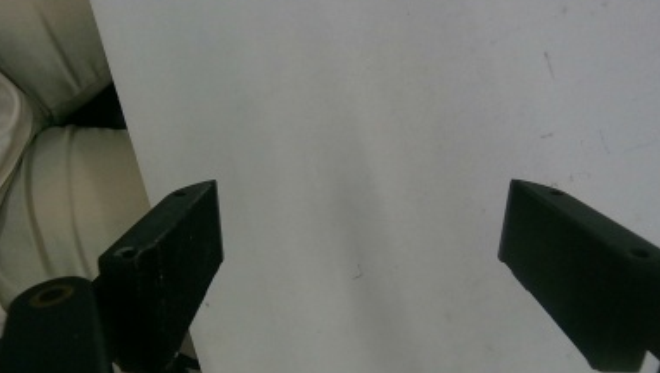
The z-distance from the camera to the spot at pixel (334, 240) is 8.2 in.
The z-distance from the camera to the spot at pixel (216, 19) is 8.3 in.
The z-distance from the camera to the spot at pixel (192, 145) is 8.3 in.
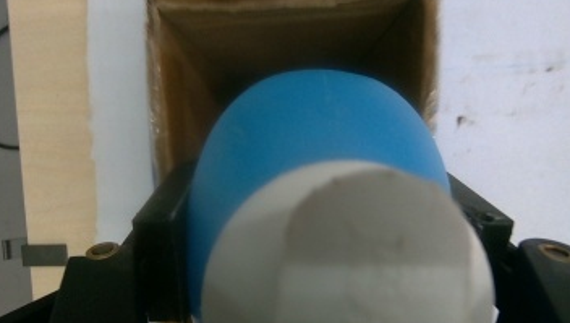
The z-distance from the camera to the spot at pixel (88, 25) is 11.3 in.
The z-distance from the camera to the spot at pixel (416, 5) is 4.8 in.
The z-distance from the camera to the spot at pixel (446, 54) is 11.0 in.
